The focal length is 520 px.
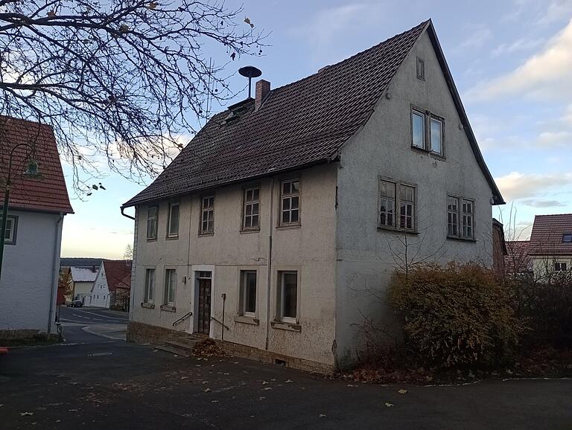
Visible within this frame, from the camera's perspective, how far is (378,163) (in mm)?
14438

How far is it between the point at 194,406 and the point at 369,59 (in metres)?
12.0

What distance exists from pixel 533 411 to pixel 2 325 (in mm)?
18337

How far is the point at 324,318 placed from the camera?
42.8 ft

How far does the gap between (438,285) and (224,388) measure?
18.5ft

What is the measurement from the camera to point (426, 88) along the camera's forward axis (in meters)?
16.1

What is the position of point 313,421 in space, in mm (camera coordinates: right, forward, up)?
(462, 8633, -3416)

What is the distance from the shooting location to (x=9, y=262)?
65.4 feet

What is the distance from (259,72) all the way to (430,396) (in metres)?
15.9

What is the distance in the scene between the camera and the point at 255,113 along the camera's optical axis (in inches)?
803

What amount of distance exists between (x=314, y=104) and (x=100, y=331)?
23730 millimetres

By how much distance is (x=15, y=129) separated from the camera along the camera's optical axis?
946 cm

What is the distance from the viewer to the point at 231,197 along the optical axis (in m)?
17.0

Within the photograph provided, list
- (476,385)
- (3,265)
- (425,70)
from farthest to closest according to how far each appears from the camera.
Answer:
1. (3,265)
2. (425,70)
3. (476,385)

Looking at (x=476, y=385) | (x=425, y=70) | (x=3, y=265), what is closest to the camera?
(x=476, y=385)

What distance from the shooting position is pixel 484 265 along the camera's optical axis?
1639 cm

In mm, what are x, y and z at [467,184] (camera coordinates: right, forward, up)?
(6034, 17375, 1004)

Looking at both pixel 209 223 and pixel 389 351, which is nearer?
pixel 389 351

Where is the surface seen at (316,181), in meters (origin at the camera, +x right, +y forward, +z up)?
(0.82, 13.88, 0.90)

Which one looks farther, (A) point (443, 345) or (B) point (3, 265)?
(B) point (3, 265)

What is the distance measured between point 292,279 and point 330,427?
643 cm

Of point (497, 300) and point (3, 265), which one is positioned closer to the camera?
point (497, 300)

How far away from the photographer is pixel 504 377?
1247 centimetres
